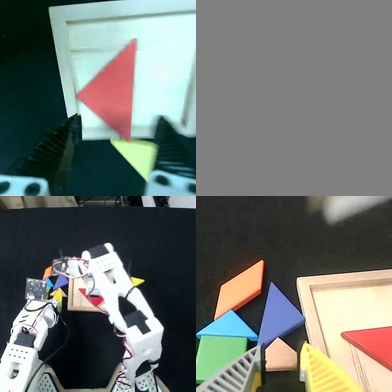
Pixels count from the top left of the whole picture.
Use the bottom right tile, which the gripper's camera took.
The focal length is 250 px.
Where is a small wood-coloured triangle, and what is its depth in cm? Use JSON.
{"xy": [282, 349], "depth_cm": 18.7}
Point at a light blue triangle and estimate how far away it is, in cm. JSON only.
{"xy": [228, 327], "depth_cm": 18.9}
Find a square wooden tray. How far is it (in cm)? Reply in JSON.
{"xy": [307, 306], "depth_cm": 20.6}
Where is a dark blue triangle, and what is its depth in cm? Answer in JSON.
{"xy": [278, 315], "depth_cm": 20.1}
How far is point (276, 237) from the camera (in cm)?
25.1
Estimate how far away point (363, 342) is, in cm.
18.9
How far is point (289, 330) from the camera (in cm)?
19.6
